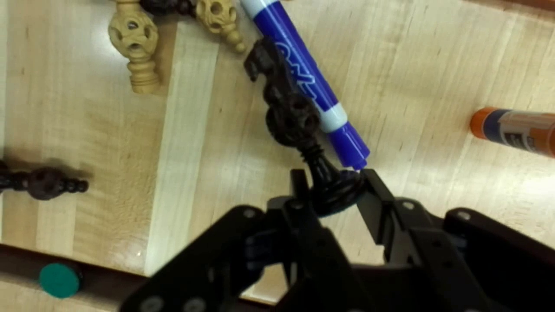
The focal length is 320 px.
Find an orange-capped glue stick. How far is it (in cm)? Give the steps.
Pixel: (520, 130)
Opposite edges: (511, 146), (515, 110)
Span in pixels = √((515 − 511)² + (146 − 110)²) = 36 px
Actual span ≈ 1.8 cm
Distance from the camera = focal length × actual span / span in pixels = 320 × 1.8 / 36 = 16.0 cm
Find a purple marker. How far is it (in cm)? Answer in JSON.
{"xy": [318, 84], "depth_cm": 17.2}
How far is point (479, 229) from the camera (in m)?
0.111
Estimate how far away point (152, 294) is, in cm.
8.0
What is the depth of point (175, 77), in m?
0.194
